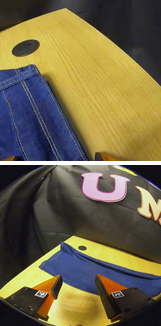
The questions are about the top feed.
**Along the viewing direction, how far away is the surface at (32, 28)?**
About 35.6 centimeters

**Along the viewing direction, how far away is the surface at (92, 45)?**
About 28.5 centimeters

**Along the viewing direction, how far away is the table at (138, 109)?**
About 18.3 centimeters

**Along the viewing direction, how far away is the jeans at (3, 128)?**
About 15.4 centimeters

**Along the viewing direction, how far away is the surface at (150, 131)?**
About 16.0 centimeters

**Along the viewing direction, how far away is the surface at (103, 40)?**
About 29.3 centimeters

